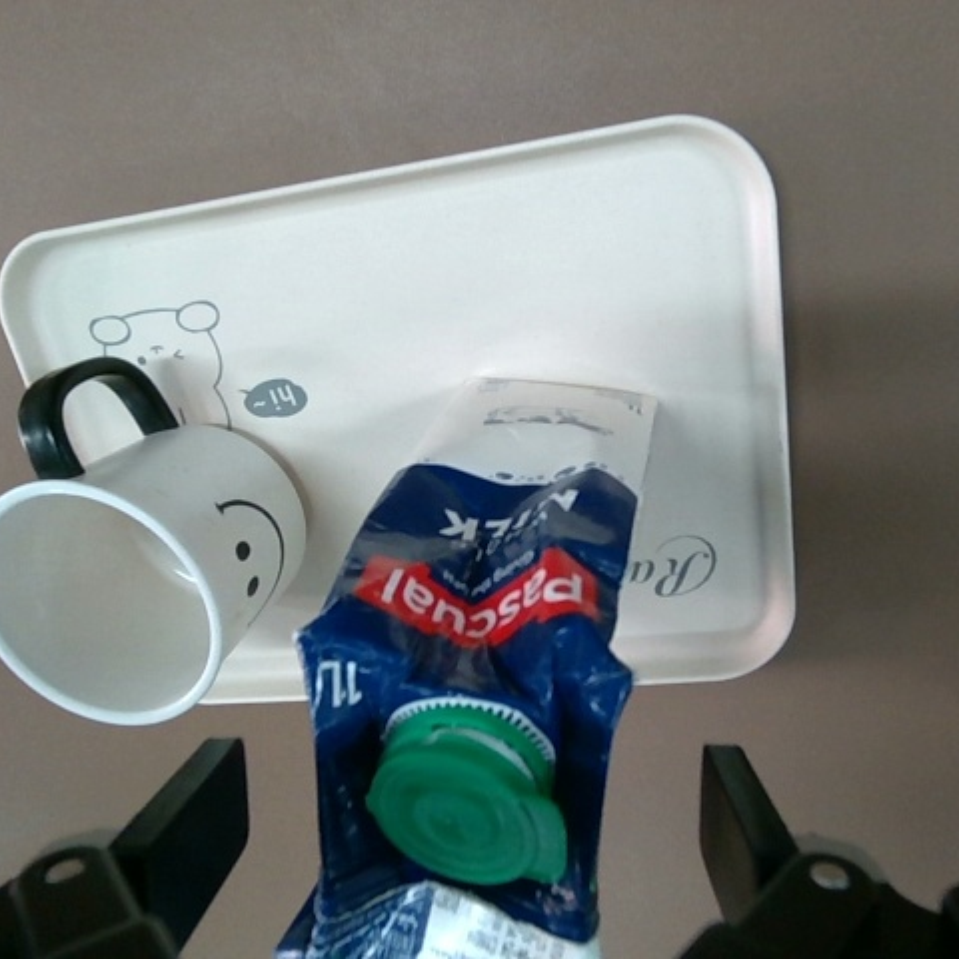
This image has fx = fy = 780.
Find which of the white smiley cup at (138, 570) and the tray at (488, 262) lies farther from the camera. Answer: I'd go with the white smiley cup.
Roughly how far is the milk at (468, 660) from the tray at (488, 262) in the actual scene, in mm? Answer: I get 187 mm.
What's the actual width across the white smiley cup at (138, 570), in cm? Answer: It measures about 8.7 cm.
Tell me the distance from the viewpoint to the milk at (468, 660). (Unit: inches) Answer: Depth: 5.5 in.
